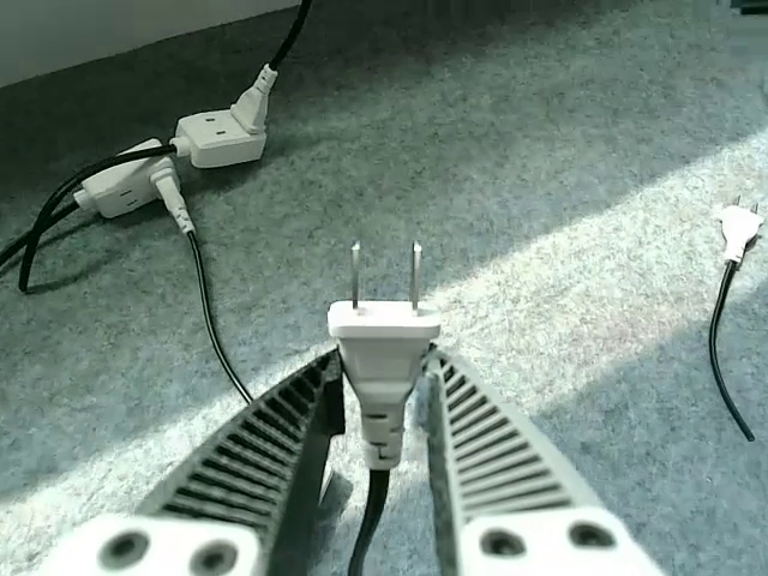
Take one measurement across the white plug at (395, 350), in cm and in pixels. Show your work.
Physical size ≈ 2.1 cm
Opposite edges: (345, 364), (435, 340)
Size in the image = sqrt((435 - 345)^2 + (364 - 340)^2) = 93 px
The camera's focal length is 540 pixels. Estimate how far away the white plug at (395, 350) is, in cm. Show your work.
Distance from the camera = focal length * physical size / size in the image = 540 * 2.1 / 93 = 12.2 cm
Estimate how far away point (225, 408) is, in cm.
27.8
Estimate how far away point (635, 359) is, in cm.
31.2
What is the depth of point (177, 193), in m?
0.316
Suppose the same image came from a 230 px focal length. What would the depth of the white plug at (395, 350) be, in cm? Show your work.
Distance from the camera = focal length * physical size / size in the image = 230 * 2.1 / 93 = 5.2 cm
